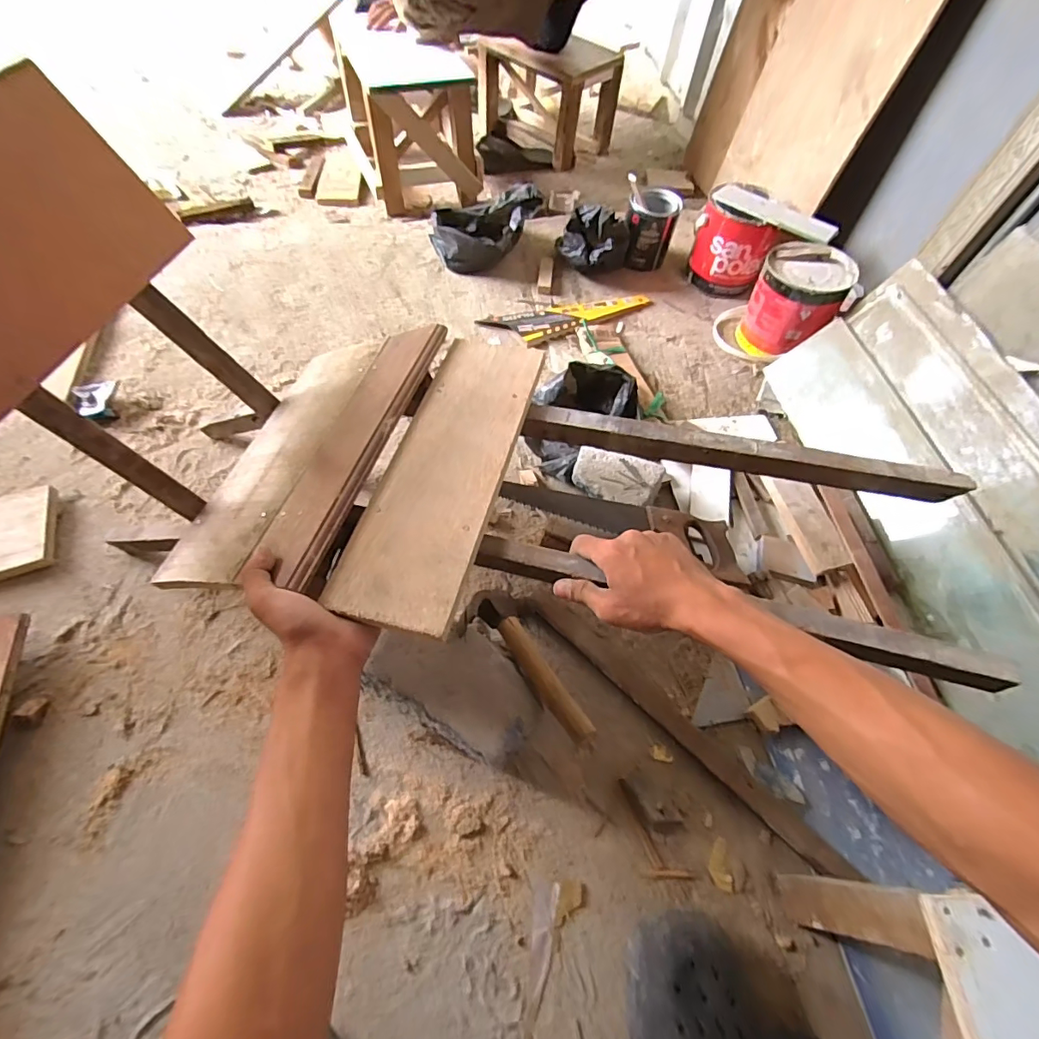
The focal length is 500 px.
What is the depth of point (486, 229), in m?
1.00
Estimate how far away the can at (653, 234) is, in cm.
109.5
